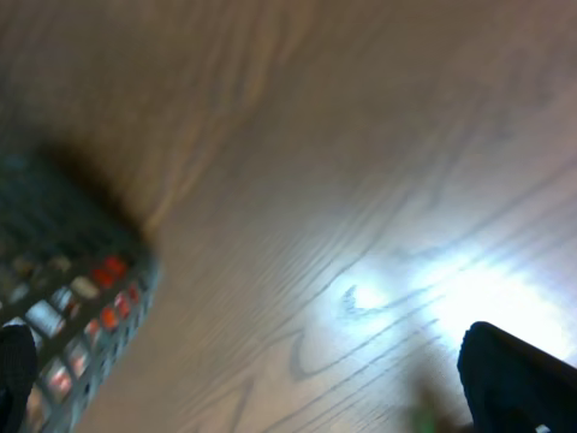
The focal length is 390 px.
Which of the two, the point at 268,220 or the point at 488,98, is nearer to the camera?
the point at 488,98

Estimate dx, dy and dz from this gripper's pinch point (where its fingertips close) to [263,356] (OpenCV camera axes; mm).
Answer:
(-18, 117, 327)

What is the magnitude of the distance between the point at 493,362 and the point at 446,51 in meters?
0.288

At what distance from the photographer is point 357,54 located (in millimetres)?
317

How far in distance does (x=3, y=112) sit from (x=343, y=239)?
1.211ft

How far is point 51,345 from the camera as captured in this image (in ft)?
0.290

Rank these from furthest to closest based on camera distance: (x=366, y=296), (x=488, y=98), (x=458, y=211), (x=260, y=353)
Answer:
(x=260, y=353) → (x=366, y=296) → (x=458, y=211) → (x=488, y=98)

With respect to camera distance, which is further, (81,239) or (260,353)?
(260,353)

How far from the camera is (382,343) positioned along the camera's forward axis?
1.299 feet

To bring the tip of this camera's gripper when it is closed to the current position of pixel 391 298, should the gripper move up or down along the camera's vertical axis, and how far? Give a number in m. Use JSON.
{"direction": "down", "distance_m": 0.043}

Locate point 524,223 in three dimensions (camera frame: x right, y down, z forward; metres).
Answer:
(0.194, 0.005, 0.342)

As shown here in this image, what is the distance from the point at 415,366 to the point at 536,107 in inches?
10.02

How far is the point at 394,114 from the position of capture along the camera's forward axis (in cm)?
32.7

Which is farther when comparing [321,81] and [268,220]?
[268,220]

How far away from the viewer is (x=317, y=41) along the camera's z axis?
0.317m

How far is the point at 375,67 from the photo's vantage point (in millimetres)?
318

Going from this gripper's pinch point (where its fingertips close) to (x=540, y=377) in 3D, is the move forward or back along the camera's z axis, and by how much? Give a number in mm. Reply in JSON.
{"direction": "back", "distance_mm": 29}

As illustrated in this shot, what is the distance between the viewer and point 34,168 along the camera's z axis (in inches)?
14.35

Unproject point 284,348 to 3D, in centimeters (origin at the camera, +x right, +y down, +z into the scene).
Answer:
(-0.5, 13.9, 41.4)

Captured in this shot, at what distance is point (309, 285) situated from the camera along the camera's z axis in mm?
387

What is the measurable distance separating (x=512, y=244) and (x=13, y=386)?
0.367 m

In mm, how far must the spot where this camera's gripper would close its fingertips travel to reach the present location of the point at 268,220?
279

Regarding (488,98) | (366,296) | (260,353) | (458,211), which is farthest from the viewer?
(260,353)

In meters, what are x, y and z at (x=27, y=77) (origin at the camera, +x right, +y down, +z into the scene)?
(-0.259, -0.138, 0.359)

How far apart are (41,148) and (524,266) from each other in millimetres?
473

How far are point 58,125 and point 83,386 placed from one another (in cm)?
25.9

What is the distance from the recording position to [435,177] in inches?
13.34
